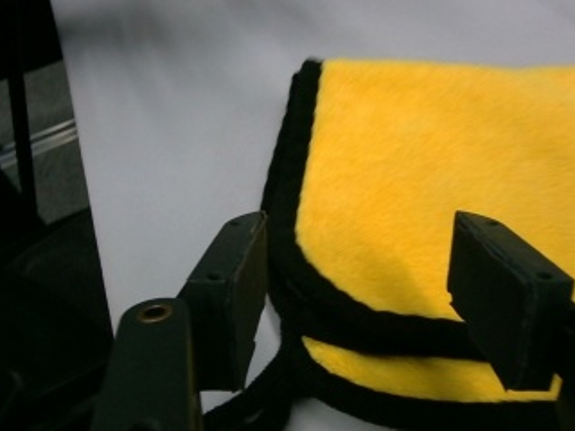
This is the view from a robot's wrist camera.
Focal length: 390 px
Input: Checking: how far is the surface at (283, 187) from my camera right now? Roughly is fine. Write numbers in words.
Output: Nineteen centimetres.
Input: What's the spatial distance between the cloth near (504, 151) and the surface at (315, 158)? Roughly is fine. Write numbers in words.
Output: Nine centimetres.
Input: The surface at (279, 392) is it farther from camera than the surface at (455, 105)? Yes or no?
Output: No.
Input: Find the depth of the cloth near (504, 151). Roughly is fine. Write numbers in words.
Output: Eighteen centimetres.
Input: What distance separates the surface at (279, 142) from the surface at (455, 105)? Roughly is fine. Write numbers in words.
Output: Nine centimetres.
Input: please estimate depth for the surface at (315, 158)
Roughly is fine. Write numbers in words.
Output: Nineteen centimetres.
